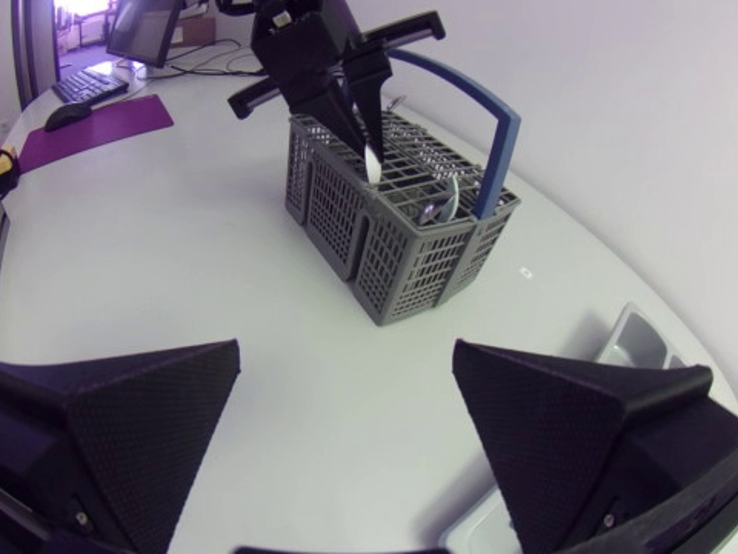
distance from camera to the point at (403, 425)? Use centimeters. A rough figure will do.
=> The camera is 27 centimeters from the point at (403, 425).
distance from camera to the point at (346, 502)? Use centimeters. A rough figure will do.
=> The camera is 21 centimeters from the point at (346, 502).
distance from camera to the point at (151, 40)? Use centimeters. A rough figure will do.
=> The camera is 64 centimeters from the point at (151, 40).
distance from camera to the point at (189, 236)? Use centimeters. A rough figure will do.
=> The camera is 36 centimeters from the point at (189, 236).
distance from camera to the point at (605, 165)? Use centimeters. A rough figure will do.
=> The camera is 51 centimeters from the point at (605, 165).
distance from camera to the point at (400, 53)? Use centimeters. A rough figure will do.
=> The camera is 26 centimeters from the point at (400, 53).
